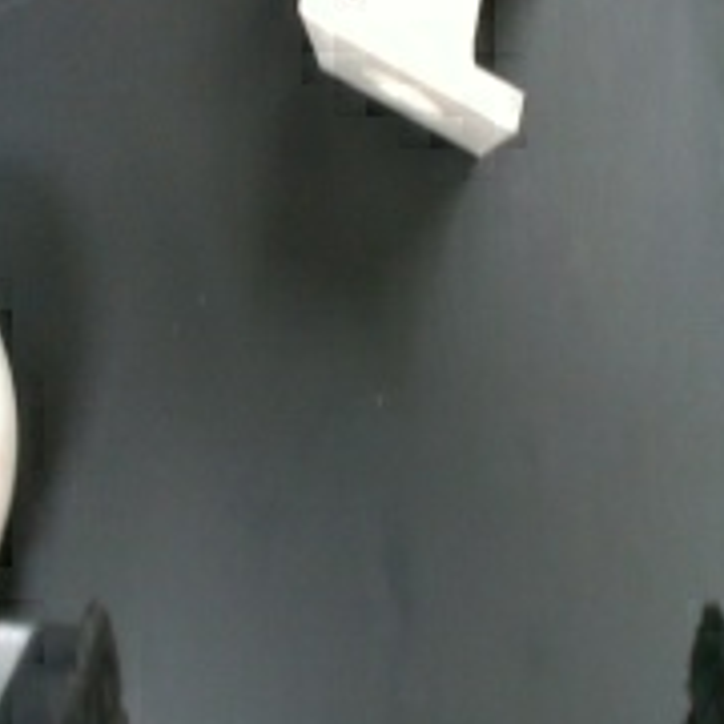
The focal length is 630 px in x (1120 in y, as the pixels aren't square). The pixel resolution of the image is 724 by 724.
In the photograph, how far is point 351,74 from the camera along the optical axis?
19.0cm

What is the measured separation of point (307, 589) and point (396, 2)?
0.099m

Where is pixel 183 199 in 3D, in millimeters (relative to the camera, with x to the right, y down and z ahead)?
(-56, -29, 200)

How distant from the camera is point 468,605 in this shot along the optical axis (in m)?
0.195

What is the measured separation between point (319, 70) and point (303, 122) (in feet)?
0.037

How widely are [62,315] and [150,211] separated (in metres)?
0.032

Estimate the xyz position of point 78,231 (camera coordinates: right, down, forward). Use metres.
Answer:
(-0.088, -0.023, 0.198)

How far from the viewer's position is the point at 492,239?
0.204 m

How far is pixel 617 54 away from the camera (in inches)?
8.30

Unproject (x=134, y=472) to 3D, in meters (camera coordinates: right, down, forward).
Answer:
(-0.068, 0.019, 0.193)

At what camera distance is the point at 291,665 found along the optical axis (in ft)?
0.627

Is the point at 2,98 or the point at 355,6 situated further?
the point at 2,98

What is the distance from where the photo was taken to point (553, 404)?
0.201 m

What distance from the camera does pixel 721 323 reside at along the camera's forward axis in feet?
0.675

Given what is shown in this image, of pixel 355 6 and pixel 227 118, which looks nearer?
pixel 355 6

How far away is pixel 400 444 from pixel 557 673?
62mm

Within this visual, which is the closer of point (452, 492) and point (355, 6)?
point (355, 6)

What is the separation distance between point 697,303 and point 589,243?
3.7 centimetres

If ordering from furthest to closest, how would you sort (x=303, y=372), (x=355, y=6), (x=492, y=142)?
1. (x=303, y=372)
2. (x=492, y=142)
3. (x=355, y=6)

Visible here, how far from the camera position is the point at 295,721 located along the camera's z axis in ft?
0.622

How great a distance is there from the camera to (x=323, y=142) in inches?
8.03

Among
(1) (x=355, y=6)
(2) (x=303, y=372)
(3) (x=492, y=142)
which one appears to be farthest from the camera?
(2) (x=303, y=372)
